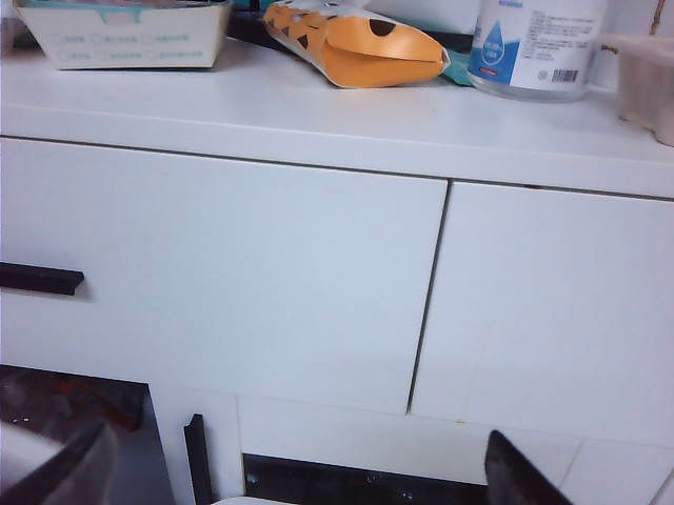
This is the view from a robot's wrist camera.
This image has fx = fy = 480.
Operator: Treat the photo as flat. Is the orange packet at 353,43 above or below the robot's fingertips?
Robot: above
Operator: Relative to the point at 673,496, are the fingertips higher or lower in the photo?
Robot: higher
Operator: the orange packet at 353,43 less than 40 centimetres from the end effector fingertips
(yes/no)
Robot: yes
